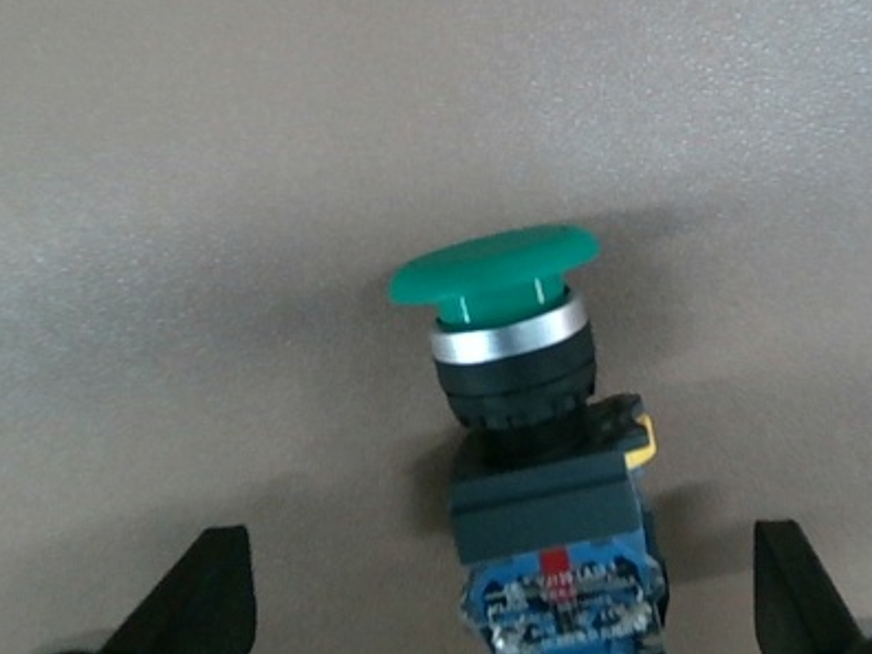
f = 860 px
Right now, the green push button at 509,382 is 3.9 centimeters from the gripper tips.
